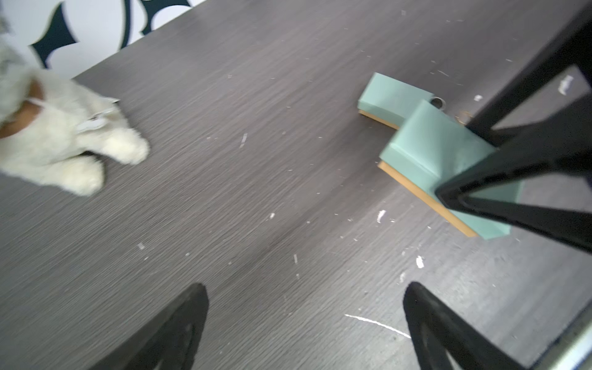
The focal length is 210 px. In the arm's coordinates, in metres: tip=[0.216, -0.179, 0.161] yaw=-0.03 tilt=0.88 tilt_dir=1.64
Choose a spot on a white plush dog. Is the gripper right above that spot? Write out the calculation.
White plush dog: pixel (77, 121)
Spot straight below the gripper: (317, 281)
Gap right in the image ≈ -0.285 m
Gap up in the image ≈ 0.170 m
Image right, in the arm's axes = (cos(yaw), sin(yaw)) = (cos(-0.03), sin(-0.03)) = (1.000, -0.030)
Image up, in the arm's axes = (-sin(yaw), cos(yaw)) = (0.030, 1.000)
Move = gap right × image right + gap up × image up = -0.285 × (1.000, -0.030) + 0.170 × (0.030, 1.000) = (-0.280, 0.179) m
New position = tip + move = (0.216, -0.179) + (-0.280, 0.179) = (-0.064, 0.000) m
Length of the move = √((-0.280)² + 0.179²) = 0.332 m
Lined up (within 0.02 m)? 0.332 ≥ 0.02, so no
